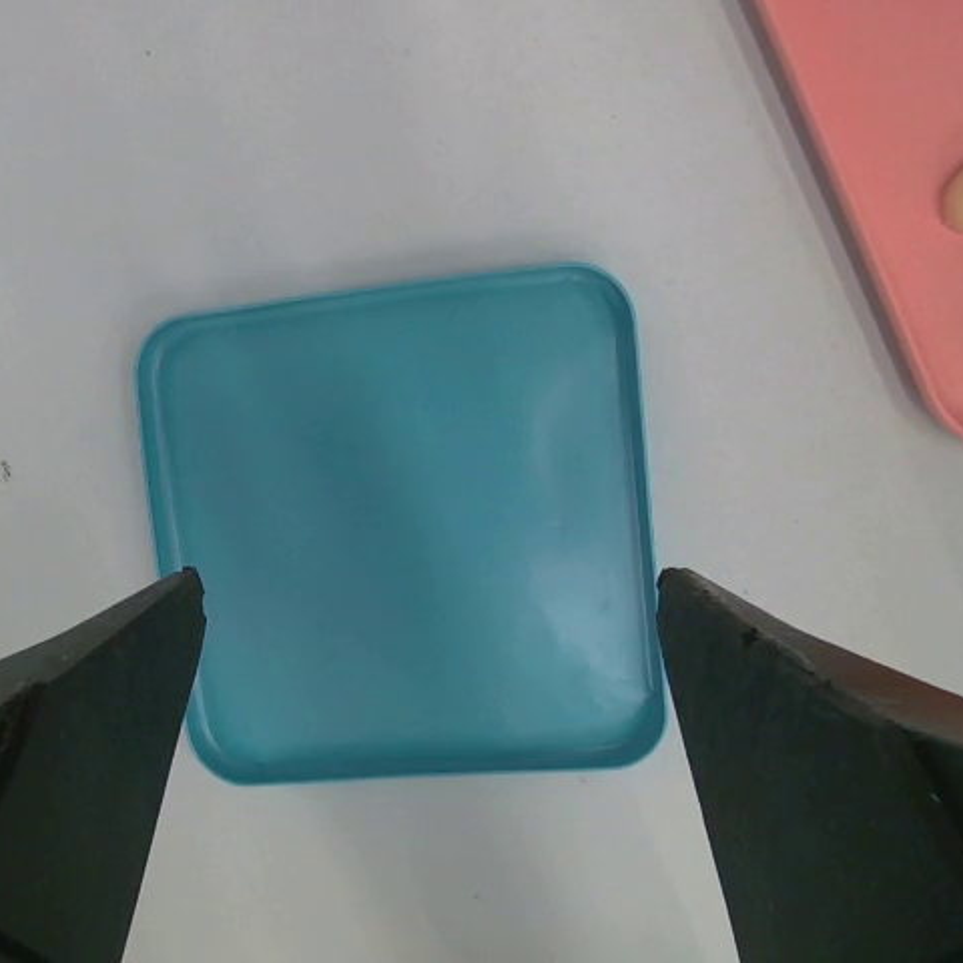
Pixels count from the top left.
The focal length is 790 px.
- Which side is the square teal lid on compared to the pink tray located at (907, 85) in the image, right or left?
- left
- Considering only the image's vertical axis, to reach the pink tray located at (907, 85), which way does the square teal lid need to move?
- up
